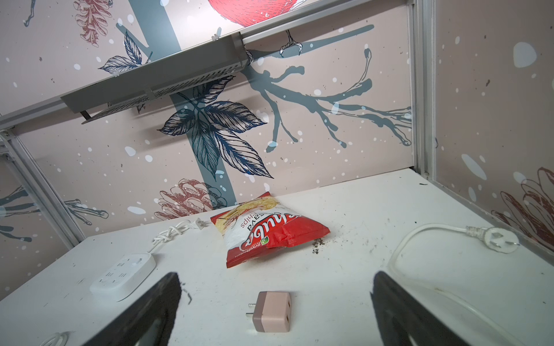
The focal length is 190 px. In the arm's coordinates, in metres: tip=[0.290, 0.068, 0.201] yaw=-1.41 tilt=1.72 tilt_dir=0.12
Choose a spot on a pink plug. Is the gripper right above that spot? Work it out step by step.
Pink plug: pixel (272, 311)
Spot straight below the gripper: below the image
Error right in the image ~ -0.044 m
Error up in the image ~ 0.117 m
Image right, in the arm's axes = (cos(yaw), sin(yaw)) = (cos(-1.41), sin(-1.41)) = (0.160, -0.987)
Image up, in the arm's axes = (-sin(yaw), cos(yaw)) = (0.987, 0.160)
Move = error right * image right + error up * image up = -0.044 * (0.160, -0.987) + 0.117 * (0.987, 0.160) = (0.108, 0.062) m
Target = tip + move = (0.290, 0.068) + (0.108, 0.062) = (0.398, 0.130) m
Distance to move = sqrt(0.108**2 + 0.062**2) = 0.125 m
Lined up (within 0.02 m)? 0.125 >= 0.02, so no
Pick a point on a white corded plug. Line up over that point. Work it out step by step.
White corded plug: pixel (491, 238)
Spot straight below the gripper: below the image
Error right in the image ~ 0.275 m
Error up in the image ~ 0.154 m
Image right, in the arm's axes = (cos(yaw), sin(yaw)) = (cos(-1.41), sin(-1.41)) = (0.160, -0.987)
Image up, in the arm's axes = (-sin(yaw), cos(yaw)) = (0.987, 0.160)
Move = error right * image right + error up * image up = 0.275 * (0.160, -0.987) + 0.154 * (0.987, 0.160) = (0.196, -0.247) m
Target = tip + move = (0.290, 0.068) + (0.196, -0.247) = (0.486, -0.179) m
Distance to move = sqrt(0.196**2 + (-0.247)**2) = 0.315 m
Lined up before moving (within 0.02 m)? 0.315 >= 0.02, so no
